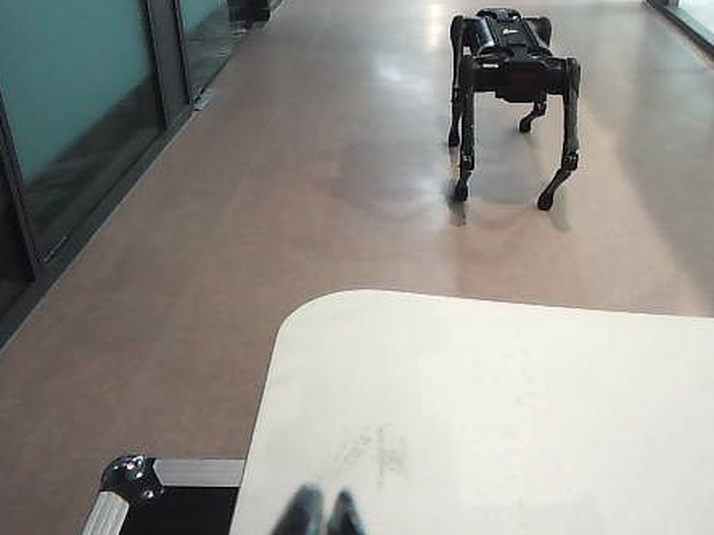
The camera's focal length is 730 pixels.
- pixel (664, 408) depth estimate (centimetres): 32.0
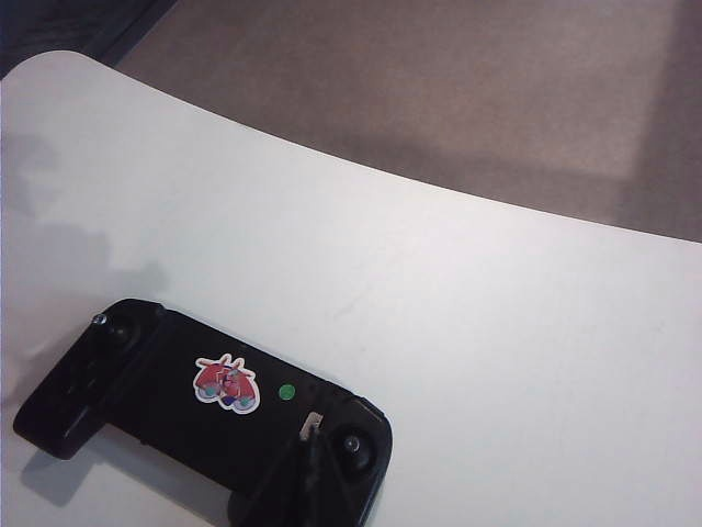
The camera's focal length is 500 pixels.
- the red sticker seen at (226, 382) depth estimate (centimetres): 30.7
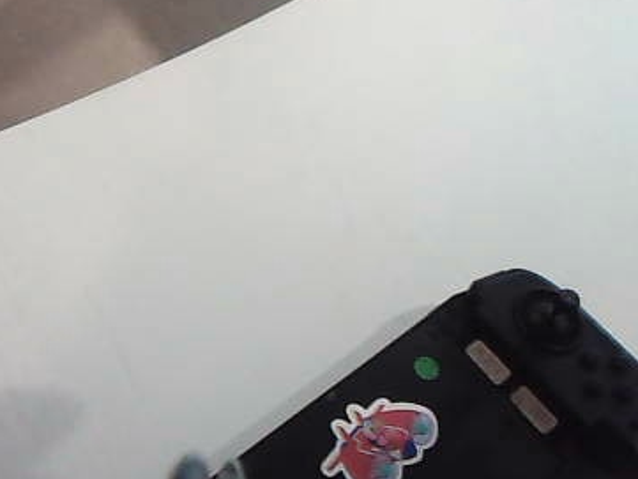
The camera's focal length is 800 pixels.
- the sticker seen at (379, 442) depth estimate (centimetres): 31.9
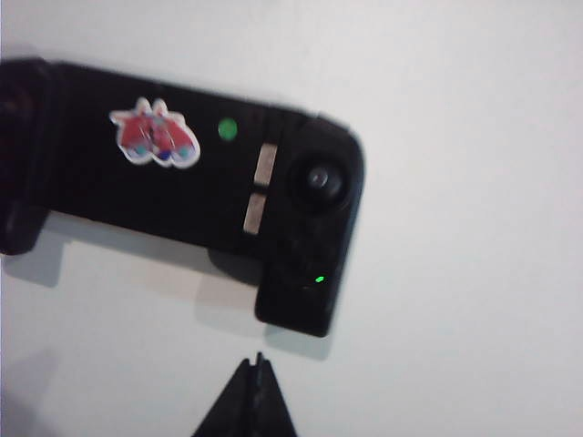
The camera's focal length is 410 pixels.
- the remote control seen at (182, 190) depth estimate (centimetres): 20.9
